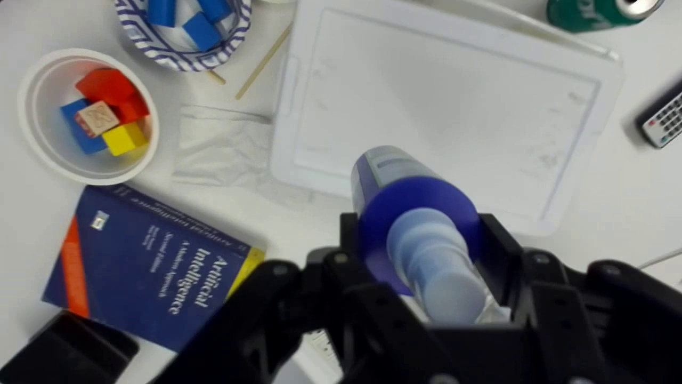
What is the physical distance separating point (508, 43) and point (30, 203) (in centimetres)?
62.9

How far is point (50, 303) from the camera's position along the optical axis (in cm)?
54.6

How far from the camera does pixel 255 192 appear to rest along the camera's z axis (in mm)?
543

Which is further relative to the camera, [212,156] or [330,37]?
[212,156]

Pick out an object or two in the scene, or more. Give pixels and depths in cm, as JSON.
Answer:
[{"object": "crumpled white sheet", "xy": [221, 152], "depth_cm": 51.9}, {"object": "white bowl", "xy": [40, 122], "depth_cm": 47.0}, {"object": "patterned bowl", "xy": [176, 60], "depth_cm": 46.0}, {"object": "book", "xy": [154, 266], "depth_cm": 53.4}]

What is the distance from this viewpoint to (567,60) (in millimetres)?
383

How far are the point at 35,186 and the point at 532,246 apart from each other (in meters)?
0.696

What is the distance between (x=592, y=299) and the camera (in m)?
0.115

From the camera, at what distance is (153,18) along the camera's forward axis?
17.80 inches

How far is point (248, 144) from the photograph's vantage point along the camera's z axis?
504 mm

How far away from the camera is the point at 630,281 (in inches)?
4.39

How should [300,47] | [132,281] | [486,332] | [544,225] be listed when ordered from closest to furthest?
[486,332], [300,47], [544,225], [132,281]

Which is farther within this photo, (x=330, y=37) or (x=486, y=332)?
(x=330, y=37)

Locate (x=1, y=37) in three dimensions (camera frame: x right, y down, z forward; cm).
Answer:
(-41.5, -19.0, 47.5)

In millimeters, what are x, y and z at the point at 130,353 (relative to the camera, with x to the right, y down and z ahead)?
(-318, 237, 581)

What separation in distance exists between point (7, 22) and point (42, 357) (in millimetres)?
429

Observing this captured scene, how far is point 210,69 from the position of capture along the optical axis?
0.493 m

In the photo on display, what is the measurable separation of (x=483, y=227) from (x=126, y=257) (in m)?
0.517
